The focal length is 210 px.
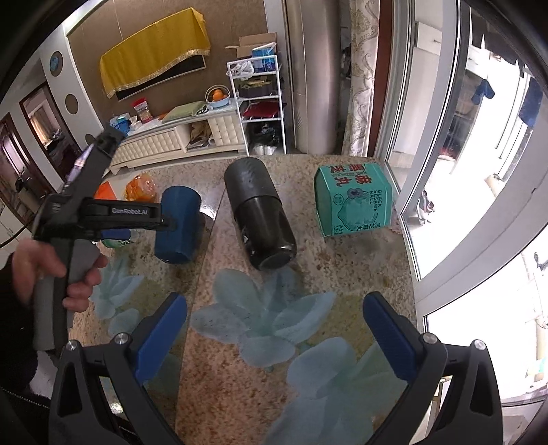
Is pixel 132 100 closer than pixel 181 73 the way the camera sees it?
No

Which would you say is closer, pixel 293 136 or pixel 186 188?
pixel 186 188

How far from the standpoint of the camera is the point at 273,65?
1.02 metres

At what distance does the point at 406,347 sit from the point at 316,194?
0.28 m

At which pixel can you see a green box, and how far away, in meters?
[353,200], 0.243 meters

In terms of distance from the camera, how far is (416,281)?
2.858ft

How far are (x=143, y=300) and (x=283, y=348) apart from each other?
239 mm

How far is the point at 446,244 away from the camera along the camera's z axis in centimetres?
104.6

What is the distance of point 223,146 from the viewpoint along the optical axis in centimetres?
167.8

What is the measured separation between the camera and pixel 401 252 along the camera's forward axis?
0.29m

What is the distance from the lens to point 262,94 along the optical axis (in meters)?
1.19

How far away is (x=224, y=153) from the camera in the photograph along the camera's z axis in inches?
68.81

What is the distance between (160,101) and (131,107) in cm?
40.2

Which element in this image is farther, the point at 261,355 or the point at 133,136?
the point at 133,136

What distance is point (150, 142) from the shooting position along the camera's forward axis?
1.62m

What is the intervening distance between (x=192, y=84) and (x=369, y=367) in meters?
2.07

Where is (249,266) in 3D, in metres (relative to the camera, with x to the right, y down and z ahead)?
(-0.040, 0.050, 0.306)

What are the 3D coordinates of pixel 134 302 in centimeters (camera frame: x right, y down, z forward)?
(-24.2, 11.8, 28.7)
